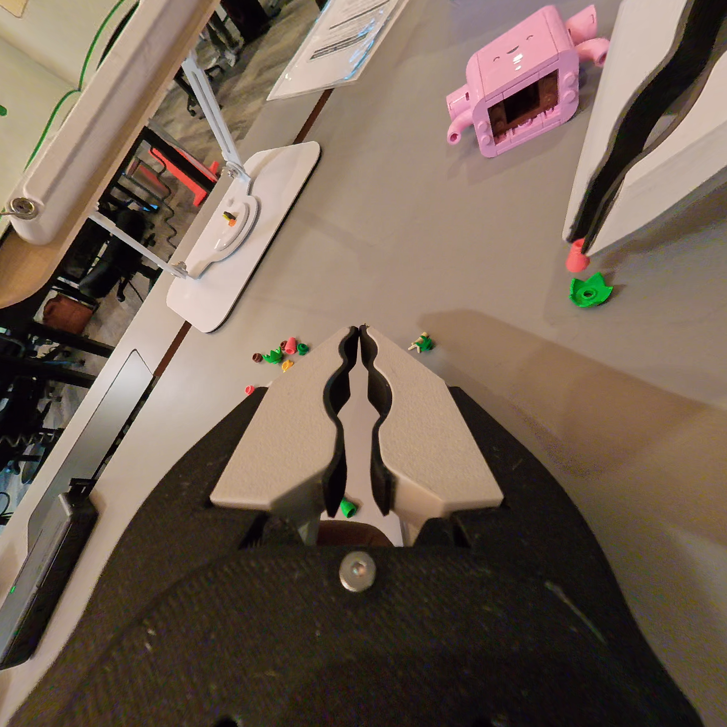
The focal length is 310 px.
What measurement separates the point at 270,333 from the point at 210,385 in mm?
76

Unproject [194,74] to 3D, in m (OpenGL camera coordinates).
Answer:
(-0.138, 0.236, -0.249)

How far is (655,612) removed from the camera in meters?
0.092

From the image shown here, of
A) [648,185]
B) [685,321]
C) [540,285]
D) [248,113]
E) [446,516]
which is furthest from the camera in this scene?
[248,113]

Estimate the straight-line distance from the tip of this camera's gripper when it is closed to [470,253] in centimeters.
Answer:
7.8

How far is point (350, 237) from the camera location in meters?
0.234

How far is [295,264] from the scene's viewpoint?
262mm

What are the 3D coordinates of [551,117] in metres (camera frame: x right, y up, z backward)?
(0.101, 0.132, -0.163)

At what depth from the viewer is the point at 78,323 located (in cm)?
310.8

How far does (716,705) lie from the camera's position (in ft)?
0.264

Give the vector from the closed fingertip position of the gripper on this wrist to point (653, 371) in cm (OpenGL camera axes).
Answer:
(10.6, -1.7, 4.2)

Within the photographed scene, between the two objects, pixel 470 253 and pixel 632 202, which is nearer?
pixel 632 202

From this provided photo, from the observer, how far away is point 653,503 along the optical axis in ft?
0.327

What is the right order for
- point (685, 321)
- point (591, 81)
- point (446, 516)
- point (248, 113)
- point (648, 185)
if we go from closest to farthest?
point (446, 516) < point (648, 185) < point (685, 321) < point (591, 81) < point (248, 113)

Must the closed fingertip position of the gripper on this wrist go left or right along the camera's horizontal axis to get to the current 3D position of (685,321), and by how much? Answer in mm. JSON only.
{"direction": "right", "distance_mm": 117}

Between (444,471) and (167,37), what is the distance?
30.0 cm

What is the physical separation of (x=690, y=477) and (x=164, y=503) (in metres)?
0.150

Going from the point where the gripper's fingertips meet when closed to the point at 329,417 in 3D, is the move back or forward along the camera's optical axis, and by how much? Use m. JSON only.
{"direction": "back", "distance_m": 0.067}

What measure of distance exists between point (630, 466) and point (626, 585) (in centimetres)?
3.7

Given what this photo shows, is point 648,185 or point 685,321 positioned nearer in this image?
point 648,185

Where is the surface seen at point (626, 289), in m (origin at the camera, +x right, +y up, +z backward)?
(0.107, 0.030, -0.124)

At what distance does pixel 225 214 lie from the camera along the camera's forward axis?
1.090 feet

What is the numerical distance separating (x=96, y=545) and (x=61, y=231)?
0.269 metres

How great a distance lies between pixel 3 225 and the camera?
17.4 cm

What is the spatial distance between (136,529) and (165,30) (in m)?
0.285

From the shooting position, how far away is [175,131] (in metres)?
4.086

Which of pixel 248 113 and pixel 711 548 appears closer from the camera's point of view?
pixel 711 548
